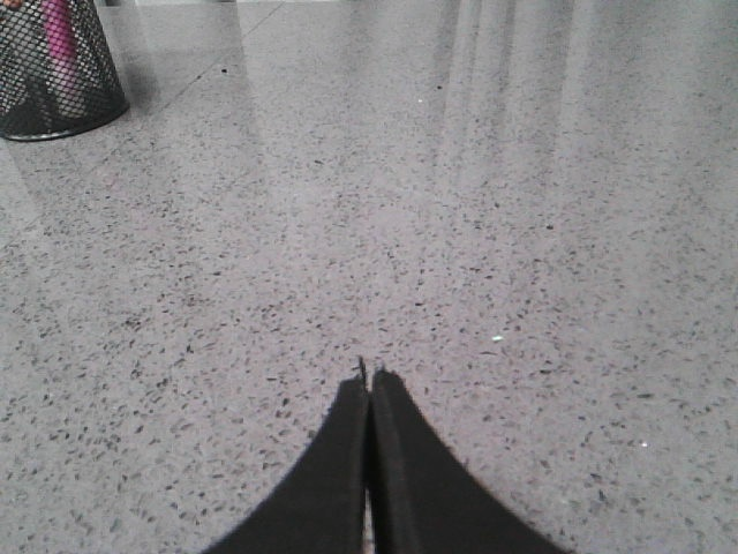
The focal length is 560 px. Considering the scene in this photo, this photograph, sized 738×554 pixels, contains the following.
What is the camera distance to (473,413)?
16.4 cm

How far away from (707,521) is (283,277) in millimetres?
154

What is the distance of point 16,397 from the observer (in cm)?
18.1

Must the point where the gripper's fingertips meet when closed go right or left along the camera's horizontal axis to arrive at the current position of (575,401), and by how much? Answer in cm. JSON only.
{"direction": "right", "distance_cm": 5.8}

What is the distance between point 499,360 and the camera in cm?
18.0

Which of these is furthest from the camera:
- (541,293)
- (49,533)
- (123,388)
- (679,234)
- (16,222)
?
(16,222)

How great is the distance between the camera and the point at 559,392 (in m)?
0.168

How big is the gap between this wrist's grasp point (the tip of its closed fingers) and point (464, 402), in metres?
0.057

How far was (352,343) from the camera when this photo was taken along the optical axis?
0.190 meters

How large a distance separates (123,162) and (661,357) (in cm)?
27.9

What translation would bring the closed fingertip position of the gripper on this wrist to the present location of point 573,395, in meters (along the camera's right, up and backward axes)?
(0.058, -0.006, -0.050)

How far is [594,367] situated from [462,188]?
0.387 feet

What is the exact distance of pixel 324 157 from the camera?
304mm

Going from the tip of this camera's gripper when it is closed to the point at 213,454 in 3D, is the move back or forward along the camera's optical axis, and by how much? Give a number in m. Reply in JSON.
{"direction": "forward", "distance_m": 0.042}

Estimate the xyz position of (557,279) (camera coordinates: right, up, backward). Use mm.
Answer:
(68, -6, -210)

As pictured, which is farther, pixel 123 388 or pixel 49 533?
pixel 123 388

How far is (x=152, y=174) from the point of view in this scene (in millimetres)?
298

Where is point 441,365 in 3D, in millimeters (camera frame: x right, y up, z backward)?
(22, -32, -180)

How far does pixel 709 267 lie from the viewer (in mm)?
210

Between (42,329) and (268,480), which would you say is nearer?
(268,480)

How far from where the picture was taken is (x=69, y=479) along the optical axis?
0.512ft

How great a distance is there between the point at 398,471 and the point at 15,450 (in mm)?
140

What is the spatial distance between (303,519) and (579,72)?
0.382m

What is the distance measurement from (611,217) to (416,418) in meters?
0.179

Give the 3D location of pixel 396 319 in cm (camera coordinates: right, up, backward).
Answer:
(0.8, -1.9, -19.8)

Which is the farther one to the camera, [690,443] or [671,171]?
[671,171]

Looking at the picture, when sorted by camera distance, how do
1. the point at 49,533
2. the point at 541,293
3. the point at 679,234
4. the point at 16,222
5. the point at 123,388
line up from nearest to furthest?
1. the point at 49,533
2. the point at 123,388
3. the point at 541,293
4. the point at 679,234
5. the point at 16,222
